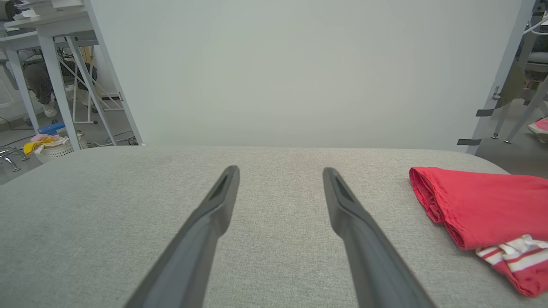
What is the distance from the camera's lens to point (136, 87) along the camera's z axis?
0.753 m

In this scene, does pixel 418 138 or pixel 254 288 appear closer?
pixel 254 288

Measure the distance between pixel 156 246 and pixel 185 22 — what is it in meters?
0.623

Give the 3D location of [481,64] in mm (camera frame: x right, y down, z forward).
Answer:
(545, -232, 520)

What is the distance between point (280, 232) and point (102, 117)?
1645mm

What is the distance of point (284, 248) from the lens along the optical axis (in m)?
0.241

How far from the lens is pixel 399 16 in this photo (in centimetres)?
50.8

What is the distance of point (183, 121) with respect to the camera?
2.587 ft

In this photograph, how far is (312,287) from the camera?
204mm

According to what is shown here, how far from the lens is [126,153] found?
50.9 cm

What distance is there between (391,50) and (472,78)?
0.767 ft

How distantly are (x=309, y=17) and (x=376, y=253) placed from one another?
0.624 meters

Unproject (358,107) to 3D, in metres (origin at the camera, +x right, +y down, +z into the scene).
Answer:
(0.259, -0.139, 0.637)

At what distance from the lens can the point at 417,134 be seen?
0.644 meters

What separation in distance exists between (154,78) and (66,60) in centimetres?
232.4

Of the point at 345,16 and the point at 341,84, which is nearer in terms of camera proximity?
the point at 345,16

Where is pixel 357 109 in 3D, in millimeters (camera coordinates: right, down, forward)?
(259, -134, 640)

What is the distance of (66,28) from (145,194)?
1.072m

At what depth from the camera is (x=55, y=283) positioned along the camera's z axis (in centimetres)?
22.3

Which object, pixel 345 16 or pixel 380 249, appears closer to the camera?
pixel 380 249

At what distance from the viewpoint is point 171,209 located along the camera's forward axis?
0.309m

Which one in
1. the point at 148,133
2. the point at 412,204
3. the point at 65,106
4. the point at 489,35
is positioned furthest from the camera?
the point at 65,106

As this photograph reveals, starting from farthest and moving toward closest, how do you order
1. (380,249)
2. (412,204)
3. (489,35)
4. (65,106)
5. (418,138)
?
(65,106)
(418,138)
(489,35)
(412,204)
(380,249)
